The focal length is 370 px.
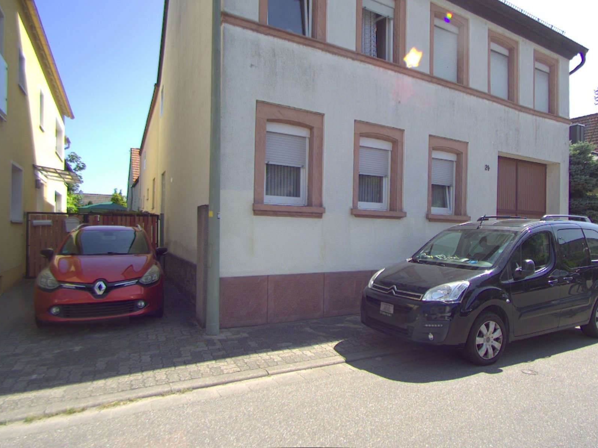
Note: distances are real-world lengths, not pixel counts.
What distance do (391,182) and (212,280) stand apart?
406 centimetres

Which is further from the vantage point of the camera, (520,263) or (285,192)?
(285,192)

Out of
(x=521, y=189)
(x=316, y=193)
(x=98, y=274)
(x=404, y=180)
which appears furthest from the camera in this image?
(x=521, y=189)

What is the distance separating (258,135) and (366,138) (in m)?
2.33

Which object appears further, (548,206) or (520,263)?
(548,206)

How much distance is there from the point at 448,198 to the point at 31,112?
38.1 ft

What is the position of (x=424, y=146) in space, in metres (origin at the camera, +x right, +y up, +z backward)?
(2.65, 1.56, -7.63)

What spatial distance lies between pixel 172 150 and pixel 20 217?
398cm

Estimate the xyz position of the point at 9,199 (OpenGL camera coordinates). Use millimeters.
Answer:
(-7033, 580, -9271)

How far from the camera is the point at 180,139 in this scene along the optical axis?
8.72 metres

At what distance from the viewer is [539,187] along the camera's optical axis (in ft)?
33.4

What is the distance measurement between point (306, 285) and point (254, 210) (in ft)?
4.98

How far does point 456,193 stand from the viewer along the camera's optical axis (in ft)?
26.8

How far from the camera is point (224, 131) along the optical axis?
18.7 ft

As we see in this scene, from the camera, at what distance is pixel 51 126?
14.6m

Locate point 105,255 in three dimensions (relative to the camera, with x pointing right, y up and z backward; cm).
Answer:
(-298, -47, -581)

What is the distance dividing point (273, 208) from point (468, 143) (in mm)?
5021

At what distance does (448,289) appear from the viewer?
14.1 ft

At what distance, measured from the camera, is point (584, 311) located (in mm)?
5550

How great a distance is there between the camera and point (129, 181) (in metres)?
42.0

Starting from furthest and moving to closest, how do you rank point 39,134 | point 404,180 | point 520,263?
point 39,134
point 404,180
point 520,263

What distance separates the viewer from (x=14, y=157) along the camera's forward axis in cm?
895

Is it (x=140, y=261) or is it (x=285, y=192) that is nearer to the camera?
(x=140, y=261)
